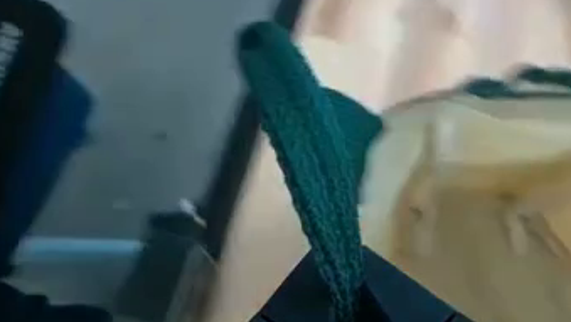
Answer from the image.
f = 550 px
Find the distance between the green handle located at x=305, y=157 and the camera. Round it.
Answer: It's about 3 inches away.
Does the spot at pixel x=347, y=300 appear deeper in the image than the spot at pixel x=369, y=108? Answer yes or no.
Answer: no
Looking at this photo, what's the depth of the spot at pixel x=228, y=194? Round it.
Answer: The spot at pixel x=228, y=194 sits about 12 inches away.
